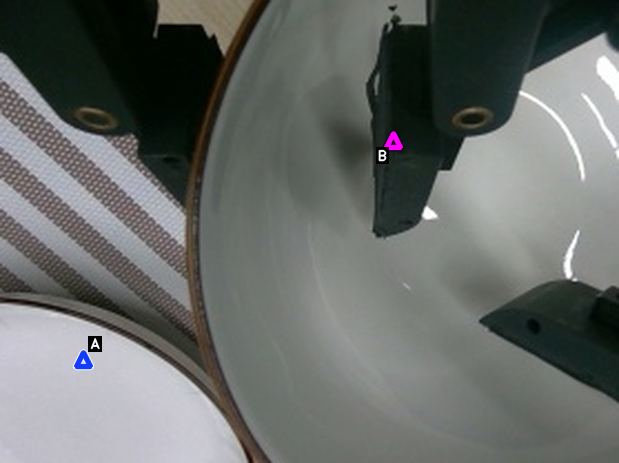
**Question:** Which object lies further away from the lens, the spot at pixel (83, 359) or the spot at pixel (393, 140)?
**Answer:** The spot at pixel (83, 359)

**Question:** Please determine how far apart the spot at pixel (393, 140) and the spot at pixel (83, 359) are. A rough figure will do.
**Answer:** 21cm

